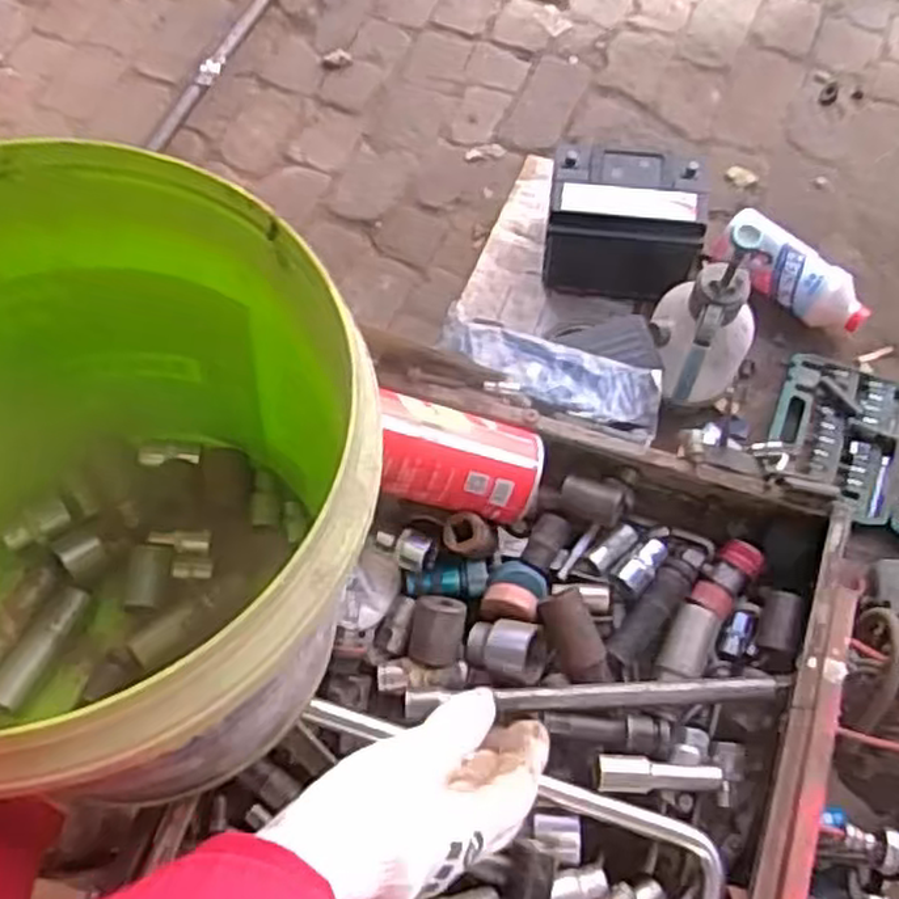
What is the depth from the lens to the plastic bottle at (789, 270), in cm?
144.7
